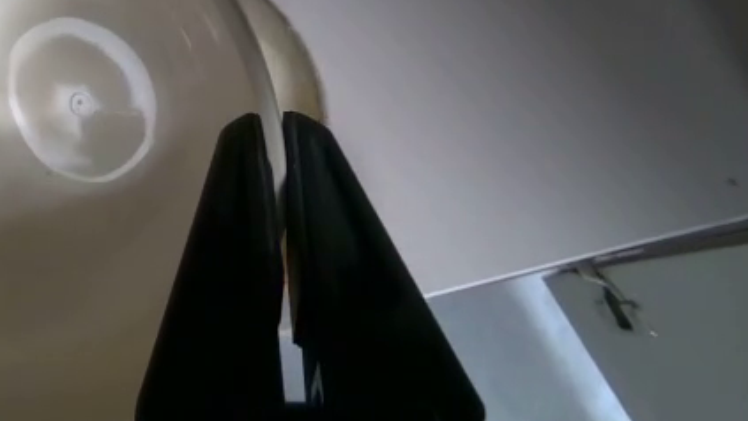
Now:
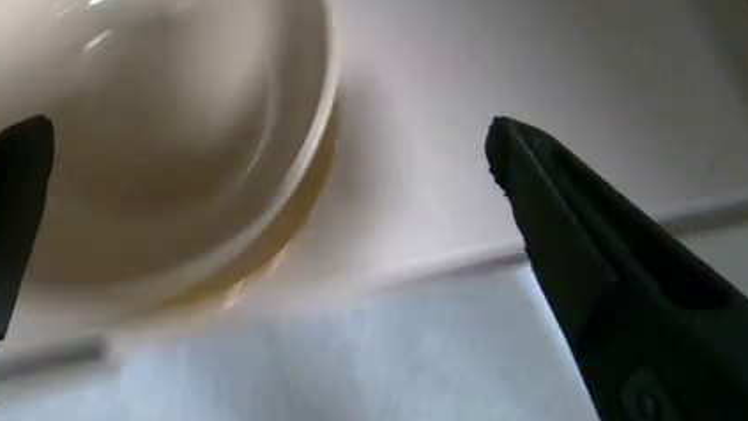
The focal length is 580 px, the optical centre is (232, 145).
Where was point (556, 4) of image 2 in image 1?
[557, 10]
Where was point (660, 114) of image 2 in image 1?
[677, 128]
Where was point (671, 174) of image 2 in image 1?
[693, 194]
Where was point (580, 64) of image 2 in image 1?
[587, 75]
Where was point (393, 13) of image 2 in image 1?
[381, 23]
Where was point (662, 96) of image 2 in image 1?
[678, 108]
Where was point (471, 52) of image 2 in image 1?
[467, 64]
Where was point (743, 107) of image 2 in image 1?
out of view
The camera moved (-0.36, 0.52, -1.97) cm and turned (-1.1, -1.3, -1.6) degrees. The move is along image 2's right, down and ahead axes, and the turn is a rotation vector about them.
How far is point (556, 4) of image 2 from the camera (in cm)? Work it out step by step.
Same point in image 1: (557, 10)
Lens distortion: small
Corrected for the turn = (557, 10) rotated by (1.1, 1.3, 1.6) degrees = (580, 6)
Shift in x = 580 - 556 = 24 px
Pixels from centre = 580 - 232 = 348 px
Depth = (focal length · move right - pixels from centre · move ahead) / shift = (580 · (-0.36) - 348 · (-1.97)) / 24 = (-208.8 - (-685.56)) / 24 = 476.76 / 24 = 19.9 cm
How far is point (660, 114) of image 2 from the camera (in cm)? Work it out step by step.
Same point in image 1: (677, 128)
Lens distortion: small
Corrected for the turn = (677, 128) rotated by (1.1, 1.3, 1.6) degrees = (699, 129)
Shift in x = 699 - 660 = 39 px
Pixels from centre = 699 - 232 = 467 px
Depth = (focal length · move right - pixels from centre · move ahead) / shift = (580 · (-0.36) - 467 · (-1.97)) / 39 = (-208.8 - (-919.99)) / 39 = 711.19 / 39 = 18.2 cm
